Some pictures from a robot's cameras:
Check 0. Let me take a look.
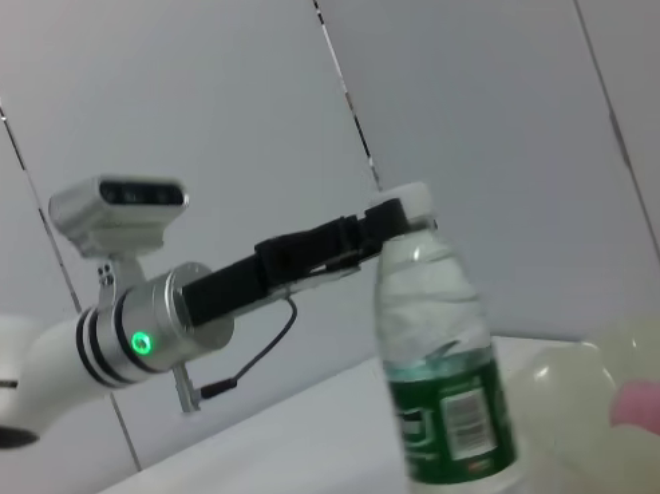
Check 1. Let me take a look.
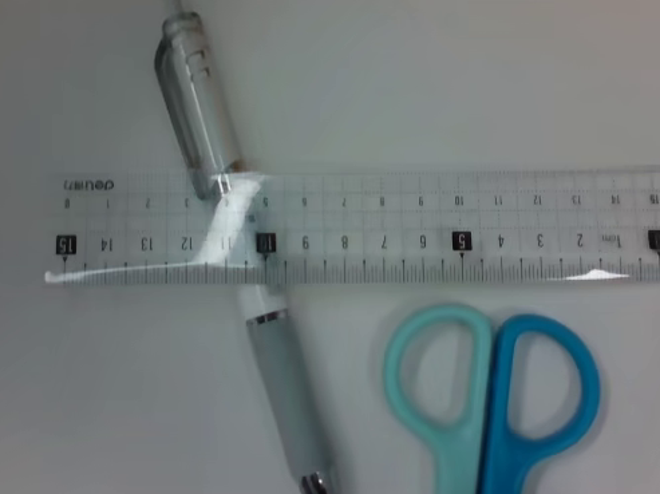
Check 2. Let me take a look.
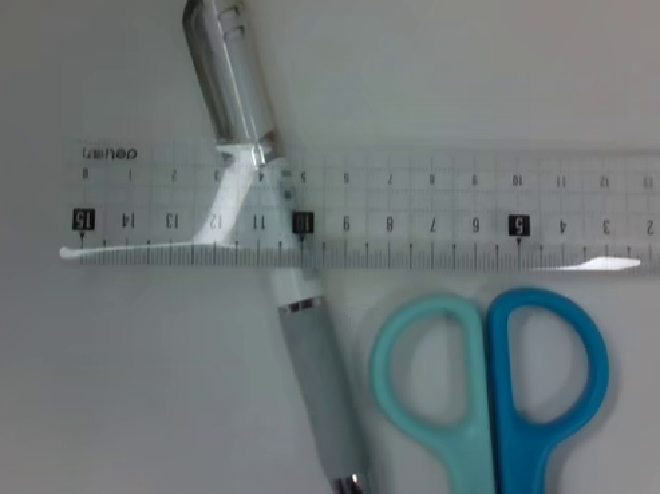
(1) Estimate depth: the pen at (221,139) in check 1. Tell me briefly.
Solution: About 8.4 inches.
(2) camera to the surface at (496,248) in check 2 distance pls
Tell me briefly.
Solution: Around 7.6 inches.
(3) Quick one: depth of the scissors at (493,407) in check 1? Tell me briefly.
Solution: Around 8.0 inches.
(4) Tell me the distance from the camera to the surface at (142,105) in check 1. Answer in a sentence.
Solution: The depth is 8.6 inches.
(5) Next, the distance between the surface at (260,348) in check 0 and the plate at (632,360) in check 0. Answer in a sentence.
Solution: I get 19.4 inches.
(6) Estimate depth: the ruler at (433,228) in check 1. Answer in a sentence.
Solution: Its depth is about 8.4 inches.
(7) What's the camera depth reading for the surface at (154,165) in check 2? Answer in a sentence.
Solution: It's about 7.7 inches away.
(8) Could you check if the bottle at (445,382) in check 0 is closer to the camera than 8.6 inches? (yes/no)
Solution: No.
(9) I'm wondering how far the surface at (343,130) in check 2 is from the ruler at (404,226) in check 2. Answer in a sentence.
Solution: That's roughly 1.1 inches.
